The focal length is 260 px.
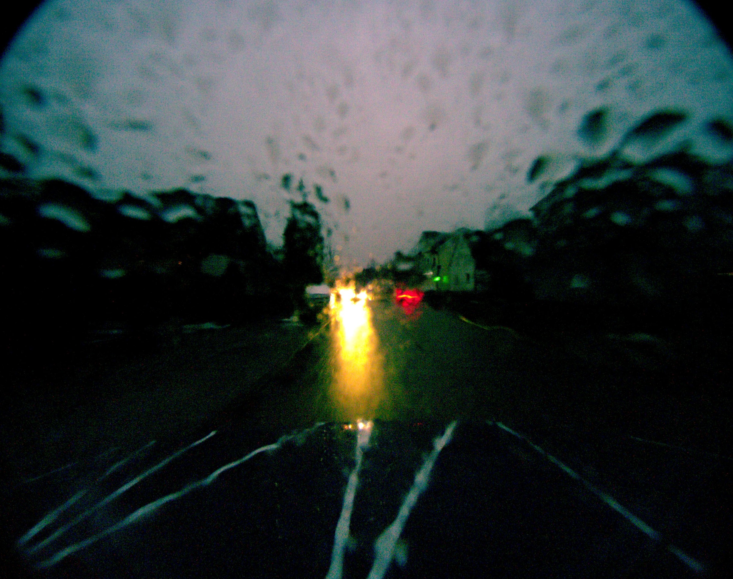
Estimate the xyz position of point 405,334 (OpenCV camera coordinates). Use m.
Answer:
(1.36, 1.49, 9.18)

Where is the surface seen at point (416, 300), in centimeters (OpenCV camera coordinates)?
(496, 82, 2599)

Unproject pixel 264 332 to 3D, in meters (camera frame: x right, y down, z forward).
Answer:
(-3.94, 1.52, 9.84)

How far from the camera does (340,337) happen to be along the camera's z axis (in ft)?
29.9

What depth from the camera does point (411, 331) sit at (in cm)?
979

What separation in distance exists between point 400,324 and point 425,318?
10.3 feet

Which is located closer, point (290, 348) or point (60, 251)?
point (290, 348)

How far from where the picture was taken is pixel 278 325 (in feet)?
35.8

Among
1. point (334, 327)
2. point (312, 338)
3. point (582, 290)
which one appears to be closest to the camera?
point (312, 338)

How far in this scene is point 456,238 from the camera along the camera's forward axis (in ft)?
156

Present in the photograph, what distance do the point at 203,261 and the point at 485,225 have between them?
18.0 meters

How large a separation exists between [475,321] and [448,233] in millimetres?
44128

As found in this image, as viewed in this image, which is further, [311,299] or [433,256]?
[433,256]

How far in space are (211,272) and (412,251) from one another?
28962 millimetres

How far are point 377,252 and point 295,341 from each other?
25.0 meters

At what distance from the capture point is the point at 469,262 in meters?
36.4

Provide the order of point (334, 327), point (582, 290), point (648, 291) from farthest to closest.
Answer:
point (582, 290) → point (648, 291) → point (334, 327)

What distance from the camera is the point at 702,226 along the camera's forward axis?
12.7 m

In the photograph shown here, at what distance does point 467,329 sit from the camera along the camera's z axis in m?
10.3

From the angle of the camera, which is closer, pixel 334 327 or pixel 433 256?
pixel 334 327

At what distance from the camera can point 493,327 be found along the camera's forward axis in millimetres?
10540

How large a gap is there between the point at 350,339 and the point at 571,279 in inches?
759

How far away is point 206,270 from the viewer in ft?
45.3
